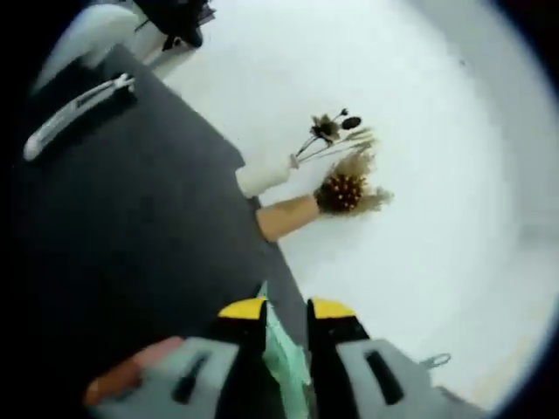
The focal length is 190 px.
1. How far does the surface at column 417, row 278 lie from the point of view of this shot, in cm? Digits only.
56.9
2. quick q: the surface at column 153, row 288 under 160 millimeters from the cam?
Yep
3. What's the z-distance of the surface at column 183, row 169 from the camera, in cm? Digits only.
17.7
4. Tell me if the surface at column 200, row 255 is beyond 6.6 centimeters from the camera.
Yep
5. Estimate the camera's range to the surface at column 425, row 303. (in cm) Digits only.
57.5
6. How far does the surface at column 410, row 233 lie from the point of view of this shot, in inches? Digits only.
22.0
